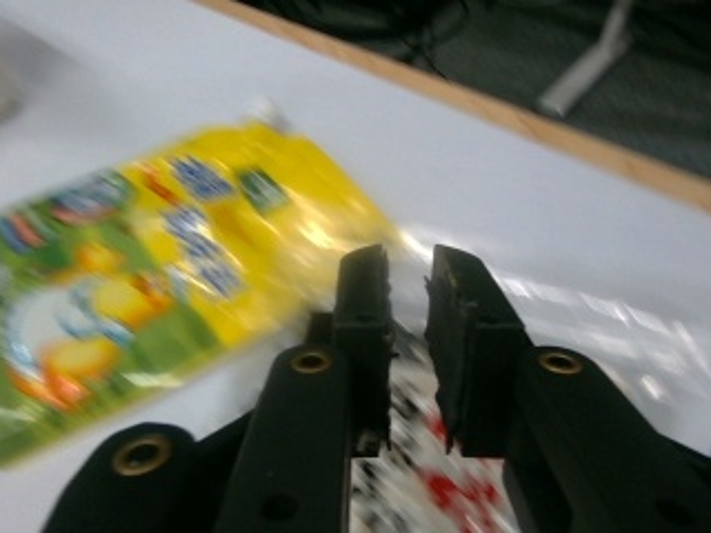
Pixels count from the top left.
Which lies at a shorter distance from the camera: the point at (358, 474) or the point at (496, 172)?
point at (358, 474)
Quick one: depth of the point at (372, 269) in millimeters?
97
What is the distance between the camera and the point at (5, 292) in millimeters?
220
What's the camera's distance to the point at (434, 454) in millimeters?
165
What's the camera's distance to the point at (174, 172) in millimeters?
272
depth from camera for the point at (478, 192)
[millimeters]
274
